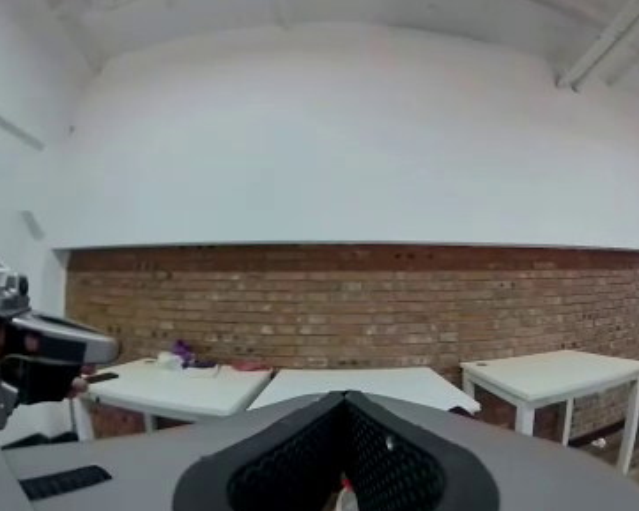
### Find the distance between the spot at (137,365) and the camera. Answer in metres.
1.245 metres.

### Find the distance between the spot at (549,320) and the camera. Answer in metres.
1.281 metres.

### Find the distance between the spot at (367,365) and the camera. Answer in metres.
1.334 metres.

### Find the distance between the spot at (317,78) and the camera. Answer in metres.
1.512 metres.

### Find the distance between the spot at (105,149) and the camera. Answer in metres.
1.554 metres.

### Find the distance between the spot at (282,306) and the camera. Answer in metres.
1.426 metres.

